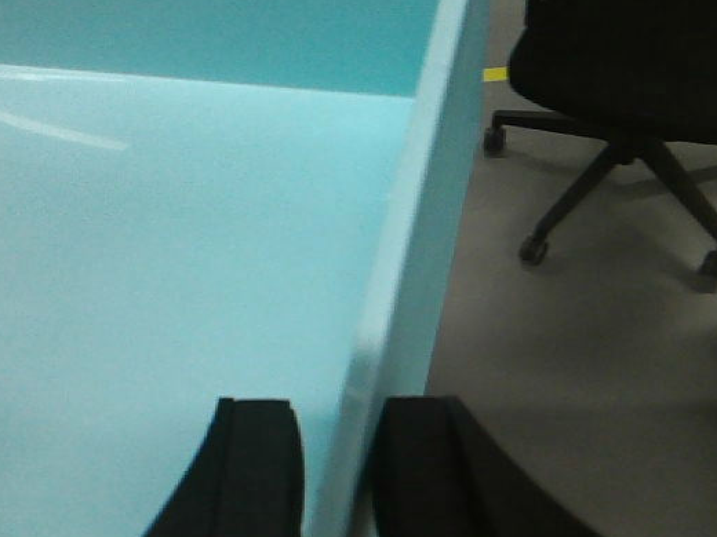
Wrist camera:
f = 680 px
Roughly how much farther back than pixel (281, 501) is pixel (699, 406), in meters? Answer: Just about 1.08 m.
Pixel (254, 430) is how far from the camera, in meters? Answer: Close to 0.10 m.
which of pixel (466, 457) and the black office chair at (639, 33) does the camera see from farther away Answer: The black office chair at (639, 33).
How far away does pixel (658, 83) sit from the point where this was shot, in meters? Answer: Its depth is about 1.38 m.
